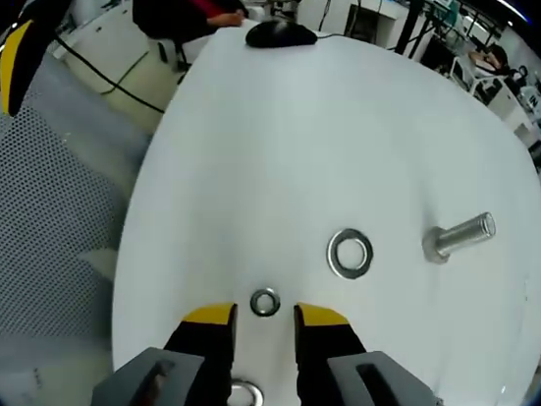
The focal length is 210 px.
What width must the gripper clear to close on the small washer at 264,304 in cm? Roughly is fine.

Probably around 2cm.

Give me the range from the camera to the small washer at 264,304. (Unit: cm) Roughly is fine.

12cm or so.

